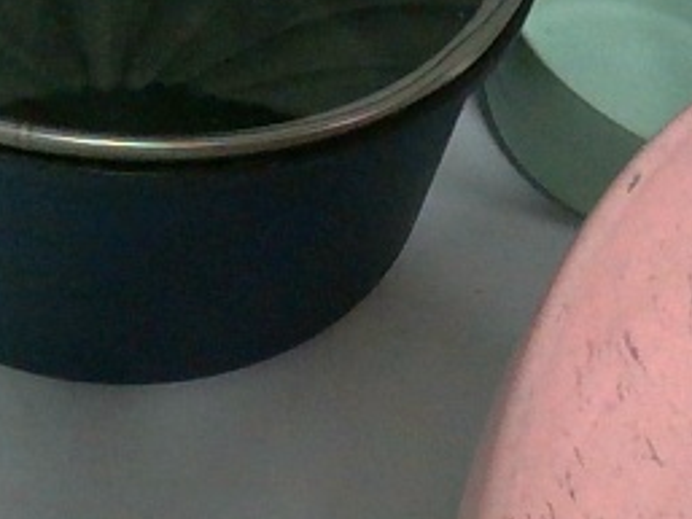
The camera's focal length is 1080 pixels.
<question>How far is the point at (x=467, y=9) from where the picture was taken?</question>
<answer>The point at (x=467, y=9) sits about 212 mm away.</answer>
<question>How far is the point at (x=367, y=391) from where the picture was taken?</question>
<answer>The point at (x=367, y=391) sits about 262 mm away.</answer>
<question>How far is the point at (x=623, y=197) from where the picture was taken?</question>
<answer>The point at (x=623, y=197) sits about 122 mm away.</answer>
